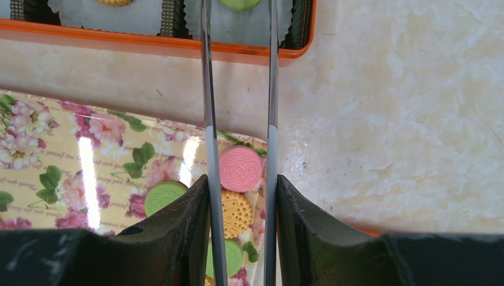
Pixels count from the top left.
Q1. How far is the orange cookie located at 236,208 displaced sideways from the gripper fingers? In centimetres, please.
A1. Around 1.1 cm to the left.

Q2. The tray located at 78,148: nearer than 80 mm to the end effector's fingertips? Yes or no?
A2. No.

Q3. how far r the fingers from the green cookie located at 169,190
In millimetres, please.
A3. Close to 121 mm.

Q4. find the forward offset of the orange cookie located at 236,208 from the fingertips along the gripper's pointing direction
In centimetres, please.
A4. It's 3.2 cm.

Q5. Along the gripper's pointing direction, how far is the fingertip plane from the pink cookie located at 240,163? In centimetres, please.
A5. 6.5 cm along the approach axis.

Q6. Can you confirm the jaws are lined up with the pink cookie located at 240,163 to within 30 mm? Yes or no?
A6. No.

